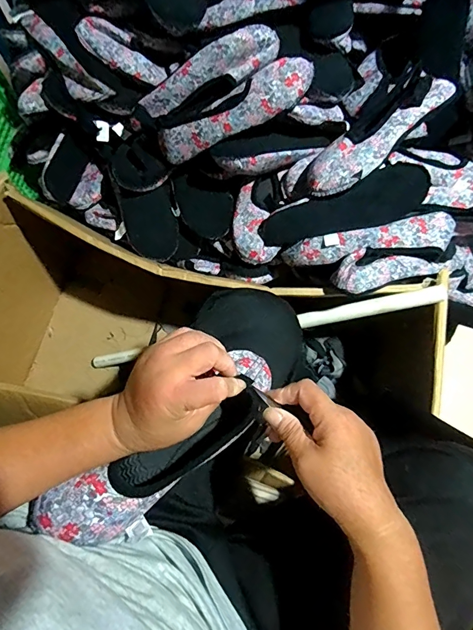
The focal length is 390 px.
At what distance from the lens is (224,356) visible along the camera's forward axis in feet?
1.143

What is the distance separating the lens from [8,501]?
12.87 inches

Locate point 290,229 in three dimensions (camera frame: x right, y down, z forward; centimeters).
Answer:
(8.7, -13.8, 63.8)

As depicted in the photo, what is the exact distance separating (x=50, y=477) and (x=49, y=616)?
0.113m

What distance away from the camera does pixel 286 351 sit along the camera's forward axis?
46.1 centimetres

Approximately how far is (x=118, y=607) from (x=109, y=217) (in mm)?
624

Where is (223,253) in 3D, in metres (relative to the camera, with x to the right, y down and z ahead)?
(-0.024, -0.111, 0.708)

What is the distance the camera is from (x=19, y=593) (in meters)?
0.249

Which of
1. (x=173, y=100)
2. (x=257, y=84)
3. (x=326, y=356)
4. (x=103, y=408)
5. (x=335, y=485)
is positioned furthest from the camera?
(x=326, y=356)

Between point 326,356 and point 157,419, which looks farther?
point 326,356

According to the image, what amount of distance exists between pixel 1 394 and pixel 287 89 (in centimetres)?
60.2

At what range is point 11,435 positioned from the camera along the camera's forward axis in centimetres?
34.4

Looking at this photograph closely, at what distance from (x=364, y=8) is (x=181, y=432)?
0.743m

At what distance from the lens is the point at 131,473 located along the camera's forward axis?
1.263 feet

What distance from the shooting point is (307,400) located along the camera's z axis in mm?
336

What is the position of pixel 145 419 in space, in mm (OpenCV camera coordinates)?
(-75, 86, 326)

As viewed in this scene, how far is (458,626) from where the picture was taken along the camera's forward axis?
34.5 centimetres

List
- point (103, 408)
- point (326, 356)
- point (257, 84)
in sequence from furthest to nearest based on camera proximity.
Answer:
point (326, 356), point (257, 84), point (103, 408)

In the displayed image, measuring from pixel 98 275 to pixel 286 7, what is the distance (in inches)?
23.75

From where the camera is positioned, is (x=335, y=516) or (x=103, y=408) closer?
(x=335, y=516)

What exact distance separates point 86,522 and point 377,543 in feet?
0.790

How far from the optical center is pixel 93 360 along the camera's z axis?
0.824 meters

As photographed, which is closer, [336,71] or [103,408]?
[103,408]
